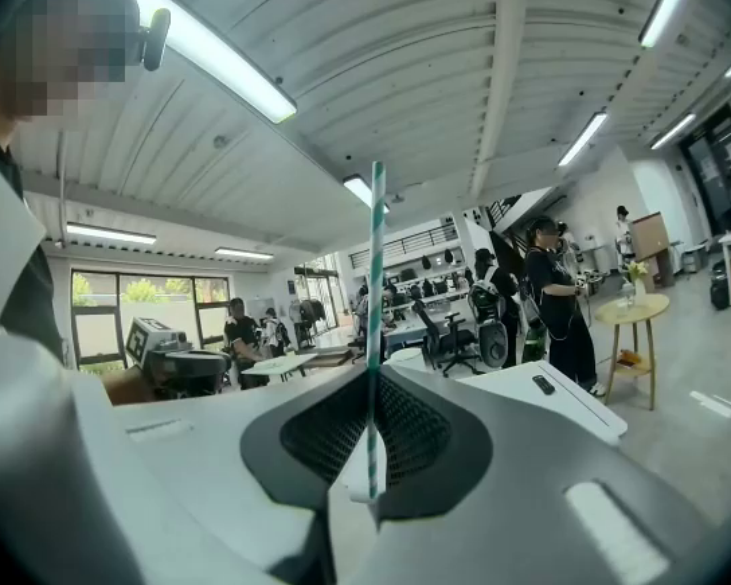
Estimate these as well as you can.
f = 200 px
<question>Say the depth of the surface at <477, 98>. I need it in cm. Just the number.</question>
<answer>129.2</answer>
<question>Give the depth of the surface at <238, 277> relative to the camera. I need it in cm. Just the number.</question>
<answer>487.3</answer>
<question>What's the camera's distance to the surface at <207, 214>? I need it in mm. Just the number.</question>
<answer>2393</answer>
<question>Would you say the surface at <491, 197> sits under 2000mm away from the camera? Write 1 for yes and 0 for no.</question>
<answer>0</answer>
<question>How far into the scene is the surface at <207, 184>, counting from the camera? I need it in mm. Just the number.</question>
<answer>1810</answer>
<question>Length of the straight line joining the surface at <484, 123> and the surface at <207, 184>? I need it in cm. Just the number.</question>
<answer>325.3</answer>
